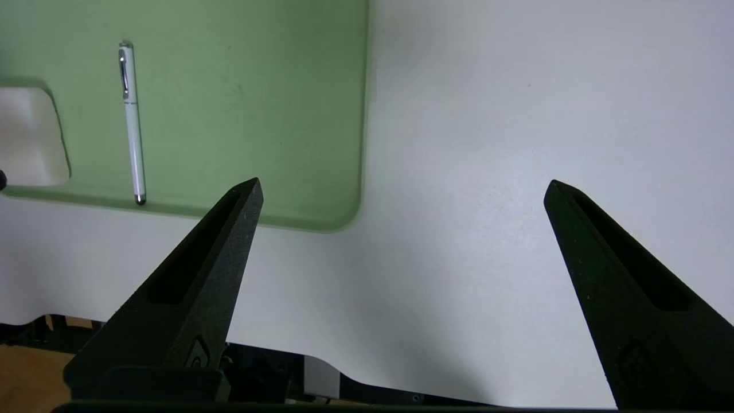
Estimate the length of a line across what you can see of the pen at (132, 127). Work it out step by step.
Physical span ~ 14.0 cm
Edges: (125, 41), (139, 204)
Span in pixels = sqrt((139 - 125)**2 + (204 - 41)**2) = 164 px
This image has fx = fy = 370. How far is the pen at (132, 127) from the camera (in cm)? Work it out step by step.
Depth = focal length * physical span / span in pixels = 370 * 14.0 / 164 = 31.6 cm
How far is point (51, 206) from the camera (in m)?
0.36
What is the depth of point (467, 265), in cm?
32.2
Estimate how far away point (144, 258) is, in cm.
36.3
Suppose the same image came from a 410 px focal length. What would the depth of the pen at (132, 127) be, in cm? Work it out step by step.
Depth = focal length * physical span / span in pixels = 410 * 14.0 / 164 = 35.0 cm
